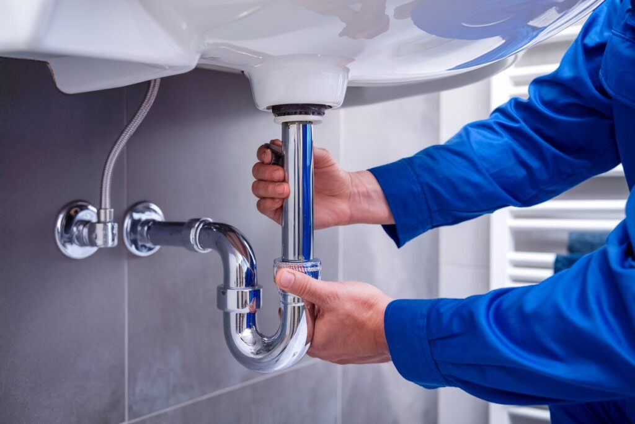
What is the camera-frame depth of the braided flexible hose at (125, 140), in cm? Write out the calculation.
Opposite edges: (152, 80), (100, 209)
True size across the view ~ 15.2 cm
Size in pixels = sqrt((152 - 100)**2 + (209 - 80)**2) = 139 px
Focal length ~ 570 px
Depth = focal length * true size / size in pixels = 570 * 15.2 / 139 = 62.3 cm
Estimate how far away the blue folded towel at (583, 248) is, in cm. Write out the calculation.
Opposite edges: (553, 269), (609, 232)
True size across the view ~ 14.0 cm
Size in pixels = sqrt((609 - 553)**2 + (269 - 232)**2) = 67 px
Depth = focal length * true size / size in pixels = 570 * 14.0 / 67 = 119.1 cm
